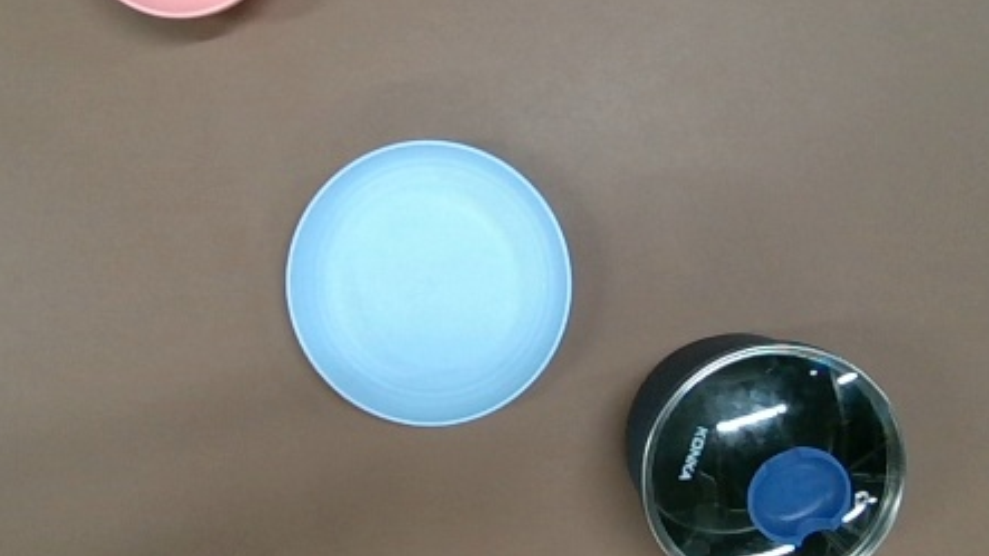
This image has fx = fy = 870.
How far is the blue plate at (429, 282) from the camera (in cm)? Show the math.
Actual size ≈ 20.2 cm
Opposite edges: (286, 283), (572, 283)
Apparent size = 572 − 286 = 286 px
Depth = focal length × actual size ÷ apparent size = 870 × 20.2 ÷ 286 = 61.4 cm
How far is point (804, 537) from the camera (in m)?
0.53
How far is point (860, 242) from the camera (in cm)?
62.3
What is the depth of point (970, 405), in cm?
63.9
